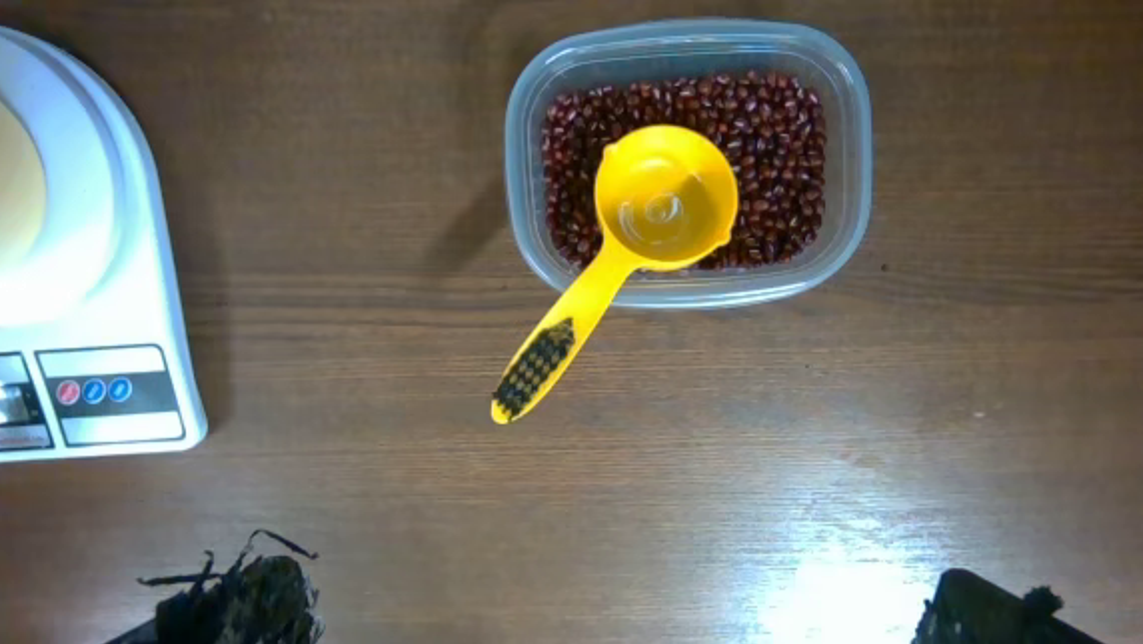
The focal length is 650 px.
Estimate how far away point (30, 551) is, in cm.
38.5
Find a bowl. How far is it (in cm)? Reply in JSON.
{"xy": [654, 51], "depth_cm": 28.0}
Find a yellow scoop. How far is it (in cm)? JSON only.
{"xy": [666, 179], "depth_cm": 29.6}
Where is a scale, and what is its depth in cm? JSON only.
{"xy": [94, 393], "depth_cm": 35.0}
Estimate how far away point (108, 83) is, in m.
0.343
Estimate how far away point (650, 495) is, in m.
0.384
